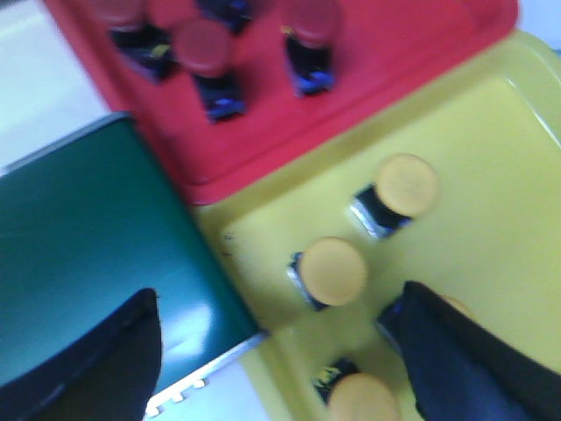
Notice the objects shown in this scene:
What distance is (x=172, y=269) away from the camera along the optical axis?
0.25 meters

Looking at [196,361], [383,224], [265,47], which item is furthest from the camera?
[265,47]

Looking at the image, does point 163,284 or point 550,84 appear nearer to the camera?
point 163,284

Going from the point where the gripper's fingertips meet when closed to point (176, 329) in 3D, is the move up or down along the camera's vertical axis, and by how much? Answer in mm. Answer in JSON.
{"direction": "down", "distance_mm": 39}

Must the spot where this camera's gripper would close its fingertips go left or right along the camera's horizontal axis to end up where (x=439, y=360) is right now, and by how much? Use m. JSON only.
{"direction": "right", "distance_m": 0.031}

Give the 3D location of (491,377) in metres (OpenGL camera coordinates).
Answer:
(0.035, -0.029, -0.071)

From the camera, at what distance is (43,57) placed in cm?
35.1

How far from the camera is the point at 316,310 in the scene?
0.999 ft

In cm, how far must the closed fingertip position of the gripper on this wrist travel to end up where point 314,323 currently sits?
19.9

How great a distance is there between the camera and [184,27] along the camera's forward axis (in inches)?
10.72

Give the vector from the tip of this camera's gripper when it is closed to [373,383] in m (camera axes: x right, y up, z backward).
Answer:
(0.048, -0.064, -0.112)

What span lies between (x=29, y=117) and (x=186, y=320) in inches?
8.55

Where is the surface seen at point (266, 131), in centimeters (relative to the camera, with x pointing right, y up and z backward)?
(-0.9, 5.5, -34.0)

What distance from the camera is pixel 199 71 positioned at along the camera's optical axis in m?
0.27

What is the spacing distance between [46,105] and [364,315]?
0.29 m

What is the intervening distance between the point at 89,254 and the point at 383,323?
0.19 m

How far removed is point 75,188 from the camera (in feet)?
0.83

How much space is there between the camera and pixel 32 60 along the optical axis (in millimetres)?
350

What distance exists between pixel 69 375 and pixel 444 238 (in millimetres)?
300

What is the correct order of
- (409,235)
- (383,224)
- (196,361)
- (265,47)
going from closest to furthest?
(196,361), (383,224), (409,235), (265,47)

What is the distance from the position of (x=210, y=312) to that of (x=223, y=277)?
0.067 ft

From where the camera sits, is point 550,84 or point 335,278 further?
point 550,84

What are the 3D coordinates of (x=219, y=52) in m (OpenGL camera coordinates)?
(-0.036, 0.092, -0.269)

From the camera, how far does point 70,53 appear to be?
0.35 metres

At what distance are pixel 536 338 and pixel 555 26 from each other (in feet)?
0.87

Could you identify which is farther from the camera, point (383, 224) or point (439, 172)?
point (439, 172)

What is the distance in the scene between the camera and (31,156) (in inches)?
10.07
